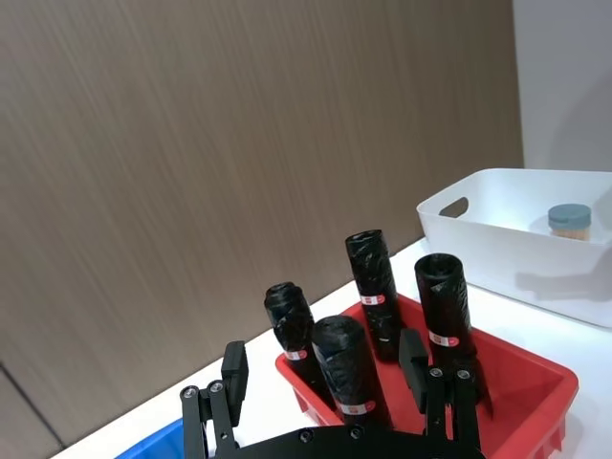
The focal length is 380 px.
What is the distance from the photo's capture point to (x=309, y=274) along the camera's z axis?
63.6cm

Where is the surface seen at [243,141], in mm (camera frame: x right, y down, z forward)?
(-92, -119, 539)

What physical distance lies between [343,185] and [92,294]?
401 millimetres

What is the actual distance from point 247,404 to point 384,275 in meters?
0.244

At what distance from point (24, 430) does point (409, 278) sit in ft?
1.893

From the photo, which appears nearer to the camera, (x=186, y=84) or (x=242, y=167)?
(x=186, y=84)

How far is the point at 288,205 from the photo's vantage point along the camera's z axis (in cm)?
59.2

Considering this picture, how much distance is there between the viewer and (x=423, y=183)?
2.358ft

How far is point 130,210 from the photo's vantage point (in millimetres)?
484

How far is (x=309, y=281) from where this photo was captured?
63.8 centimetres

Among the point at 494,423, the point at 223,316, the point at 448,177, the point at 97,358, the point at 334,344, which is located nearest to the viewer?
the point at 334,344

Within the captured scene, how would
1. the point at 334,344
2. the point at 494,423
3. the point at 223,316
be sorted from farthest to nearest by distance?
the point at 223,316 → the point at 494,423 → the point at 334,344

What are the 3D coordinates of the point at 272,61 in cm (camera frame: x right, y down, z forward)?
(-5.1, -23.2, 53.7)

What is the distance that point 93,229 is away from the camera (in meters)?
0.468

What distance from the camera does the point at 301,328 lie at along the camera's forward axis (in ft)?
1.262

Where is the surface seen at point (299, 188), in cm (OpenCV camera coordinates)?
(-1.2, -5.6, 59.6)

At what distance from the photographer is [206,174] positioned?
523 mm

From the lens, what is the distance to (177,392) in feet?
1.767

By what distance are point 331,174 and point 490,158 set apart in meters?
0.397

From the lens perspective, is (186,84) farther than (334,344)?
Yes

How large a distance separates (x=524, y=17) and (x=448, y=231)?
0.511m

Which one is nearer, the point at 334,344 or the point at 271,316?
the point at 334,344

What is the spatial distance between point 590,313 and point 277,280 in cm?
41.3
